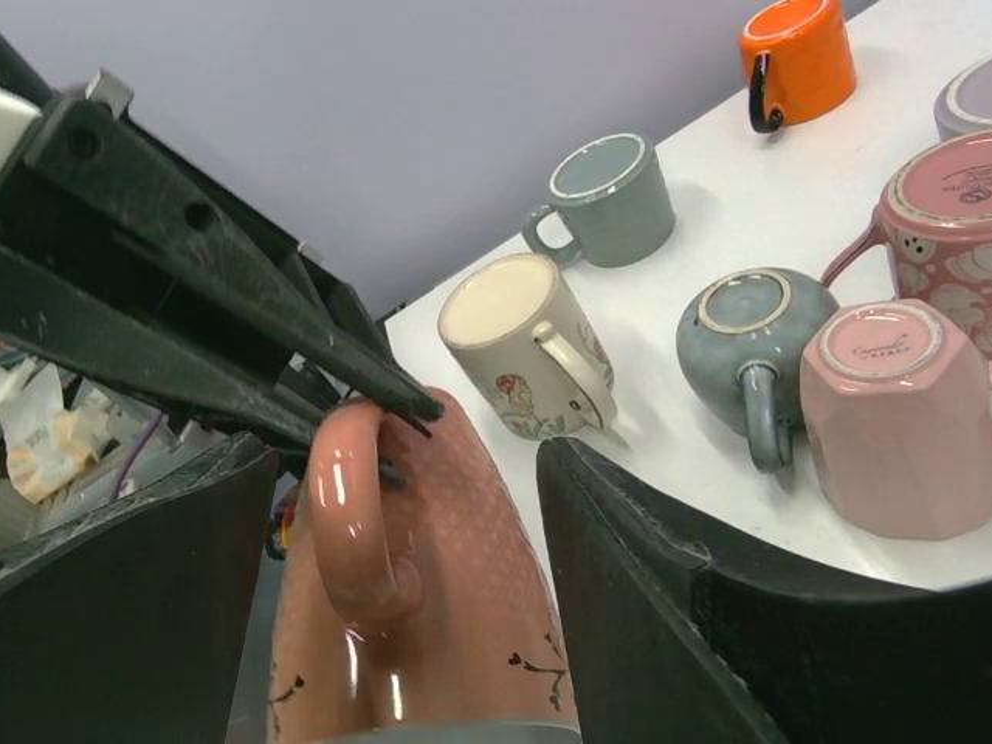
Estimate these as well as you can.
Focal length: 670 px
If the photo were rotated 180 degrees, which side of the grey mug seen at (750, 321) would the smooth pink ceramic mug seen at (915, 458) be on, right or left?
A: left
B: right
A

Sideways bump of the grey mug seen at (750, 321) with the gripper: trailing edge is right or left, camera view?
A: left
B: right
A

A horizontal line sweeps down the photo from the top edge. Which of the grey mug seen at (750, 321) or the smooth pink ceramic mug seen at (915, 458) does it touch first?
A: the grey mug
B: the smooth pink ceramic mug
A

